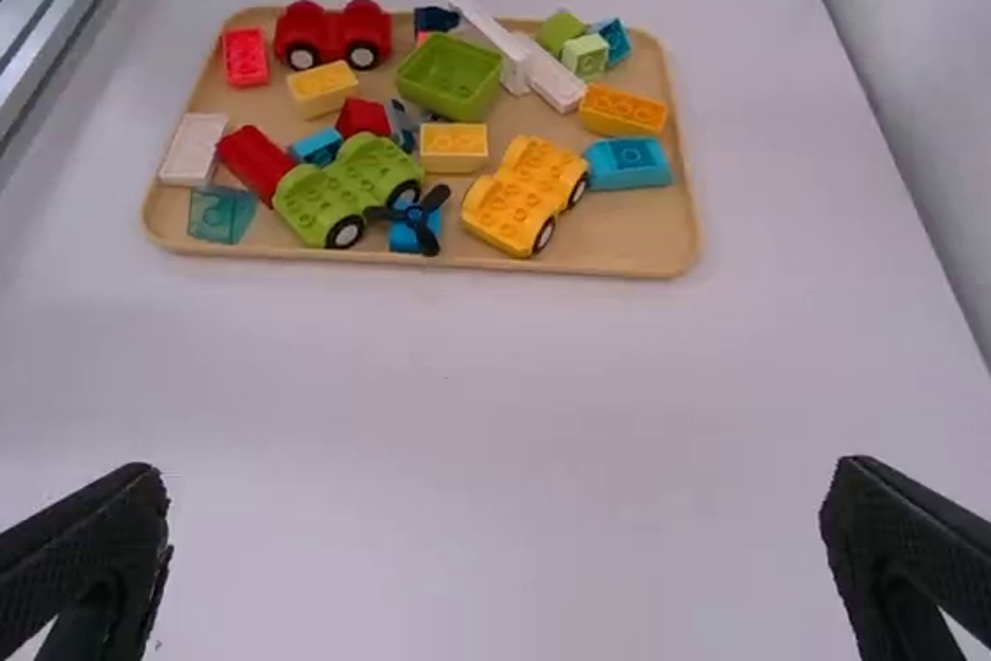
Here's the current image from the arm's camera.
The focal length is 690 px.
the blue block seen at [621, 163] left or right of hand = right
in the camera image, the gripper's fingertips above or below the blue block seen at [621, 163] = below
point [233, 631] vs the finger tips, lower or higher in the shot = lower
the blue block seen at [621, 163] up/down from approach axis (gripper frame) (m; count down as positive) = 0.092
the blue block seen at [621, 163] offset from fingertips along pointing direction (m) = 0.407
